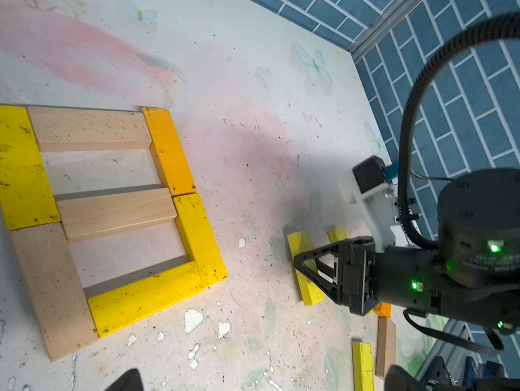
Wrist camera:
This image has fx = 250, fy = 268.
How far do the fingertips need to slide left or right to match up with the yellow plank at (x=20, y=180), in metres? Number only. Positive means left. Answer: +0.177
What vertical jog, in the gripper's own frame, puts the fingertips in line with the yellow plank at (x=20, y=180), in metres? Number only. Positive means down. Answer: -0.038
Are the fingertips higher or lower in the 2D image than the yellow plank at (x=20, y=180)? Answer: lower
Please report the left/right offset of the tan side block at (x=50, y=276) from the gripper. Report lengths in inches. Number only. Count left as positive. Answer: +6.0
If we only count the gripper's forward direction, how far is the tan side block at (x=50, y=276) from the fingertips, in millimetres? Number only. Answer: 81
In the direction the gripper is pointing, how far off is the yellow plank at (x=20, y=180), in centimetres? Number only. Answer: 11.4
